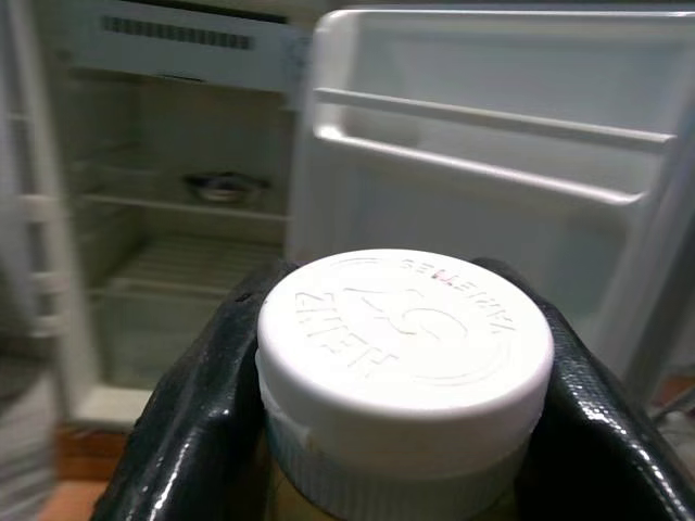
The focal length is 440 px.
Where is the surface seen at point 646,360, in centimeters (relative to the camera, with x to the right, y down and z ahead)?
(24.5, 8.6, 35.6)

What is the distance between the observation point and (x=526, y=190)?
386 mm

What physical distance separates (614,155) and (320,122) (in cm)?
28.2

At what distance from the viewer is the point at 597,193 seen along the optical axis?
348 millimetres

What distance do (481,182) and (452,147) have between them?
0.04 m

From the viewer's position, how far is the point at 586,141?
341 mm

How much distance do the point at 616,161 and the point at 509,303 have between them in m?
0.33

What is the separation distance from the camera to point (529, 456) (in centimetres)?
6.3

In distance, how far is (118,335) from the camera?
2.768 ft

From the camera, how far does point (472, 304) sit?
0.212 ft

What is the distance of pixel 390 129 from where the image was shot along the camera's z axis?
0.45 m

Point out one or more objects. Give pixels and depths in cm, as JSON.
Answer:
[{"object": "white-capped jar", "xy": [404, 359], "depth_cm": 5.7}]

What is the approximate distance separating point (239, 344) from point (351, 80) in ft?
1.50

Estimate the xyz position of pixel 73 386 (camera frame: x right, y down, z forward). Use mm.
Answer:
(-470, 227, 751)

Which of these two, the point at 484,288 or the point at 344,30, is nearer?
the point at 484,288

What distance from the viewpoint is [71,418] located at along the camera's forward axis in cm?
78.0

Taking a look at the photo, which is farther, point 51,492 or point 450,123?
point 51,492

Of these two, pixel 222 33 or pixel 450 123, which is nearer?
pixel 450 123
